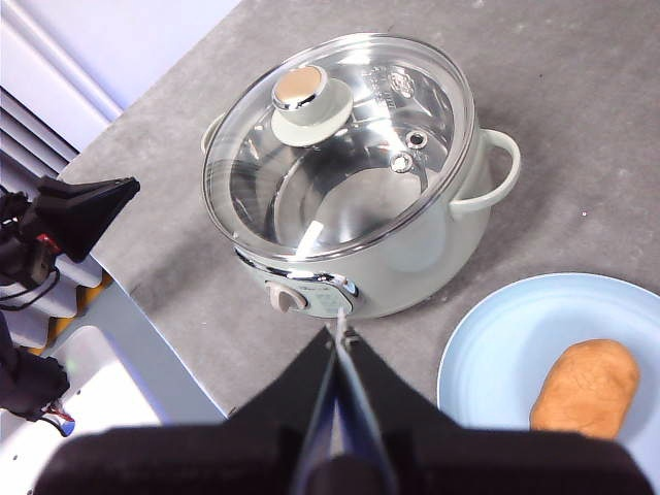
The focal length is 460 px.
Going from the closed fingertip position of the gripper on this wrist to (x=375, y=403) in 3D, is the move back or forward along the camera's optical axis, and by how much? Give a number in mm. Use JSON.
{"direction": "back", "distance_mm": 48}

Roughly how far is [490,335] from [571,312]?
0.066m

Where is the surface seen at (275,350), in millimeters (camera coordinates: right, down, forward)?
(-62, 104, 465)

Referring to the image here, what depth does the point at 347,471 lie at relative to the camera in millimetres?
67

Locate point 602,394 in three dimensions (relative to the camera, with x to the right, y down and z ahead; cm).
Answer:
(17.0, 9.6, 30.0)

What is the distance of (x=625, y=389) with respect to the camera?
0.986 ft

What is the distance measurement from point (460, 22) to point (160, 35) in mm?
970

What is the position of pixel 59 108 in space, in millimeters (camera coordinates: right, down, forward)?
(-786, -387, 1316)

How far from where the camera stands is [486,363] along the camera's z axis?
1.259 ft

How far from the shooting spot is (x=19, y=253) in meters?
0.411

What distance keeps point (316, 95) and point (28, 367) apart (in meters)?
0.461

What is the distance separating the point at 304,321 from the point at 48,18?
115.6cm

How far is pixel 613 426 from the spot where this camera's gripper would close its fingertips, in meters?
0.252

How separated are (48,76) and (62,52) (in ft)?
0.267

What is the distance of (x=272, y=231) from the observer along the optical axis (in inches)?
18.28

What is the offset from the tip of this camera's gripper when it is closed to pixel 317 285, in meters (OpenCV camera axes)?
(-0.016, 0.004, 0.223)

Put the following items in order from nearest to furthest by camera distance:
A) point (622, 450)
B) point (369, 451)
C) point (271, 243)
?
point (622, 450) → point (369, 451) → point (271, 243)

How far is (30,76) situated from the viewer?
1.229m

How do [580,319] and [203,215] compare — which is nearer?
[580,319]

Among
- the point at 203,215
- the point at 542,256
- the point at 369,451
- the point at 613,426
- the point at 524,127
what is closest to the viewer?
the point at 369,451

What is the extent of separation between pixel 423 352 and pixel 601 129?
28.2cm

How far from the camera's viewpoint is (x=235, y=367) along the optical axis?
47.1 cm

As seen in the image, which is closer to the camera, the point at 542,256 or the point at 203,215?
the point at 542,256

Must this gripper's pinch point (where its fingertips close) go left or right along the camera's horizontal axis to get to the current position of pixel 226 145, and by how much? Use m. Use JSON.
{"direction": "left", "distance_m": 0.104}

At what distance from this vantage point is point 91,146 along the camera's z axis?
772 millimetres

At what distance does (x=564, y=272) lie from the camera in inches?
15.90
